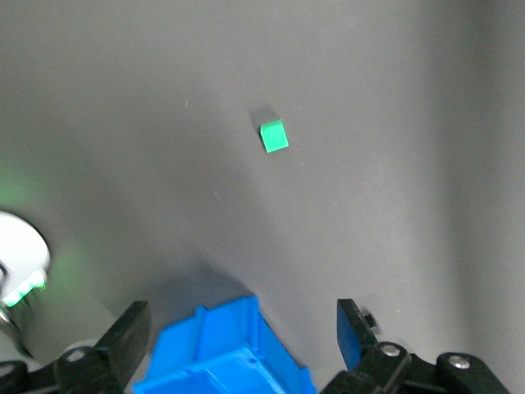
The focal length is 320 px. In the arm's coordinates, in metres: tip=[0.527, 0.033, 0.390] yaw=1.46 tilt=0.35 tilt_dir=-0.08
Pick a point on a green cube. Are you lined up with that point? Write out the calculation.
Green cube: at (273, 137)
Where the gripper would land: (254, 136)
Offset right in the image ≈ 0.029 m
Offset up in the image ≈ 0.003 m
Image right, in the arm's axes = (cos(yaw), sin(yaw)) = (cos(1.46), sin(1.46)) = (0.111, 0.994)
Image up, in the arm's axes = (-sin(yaw), cos(yaw)) = (-0.994, 0.111)
Move = offset right · image right + offset up · image up = 0.029 · (0.111, 0.994) + 0.003 · (-0.994, 0.111) = (0.000, 0.029) m
New position = tip + move = (0.527, 0.033) + (0.000, 0.029) = (0.527, 0.062) m
Distance to move = √(0.000² + 0.029²) = 0.029 m
Lined up (within 0.02 m)? 0.029 ≥ 0.02, so no
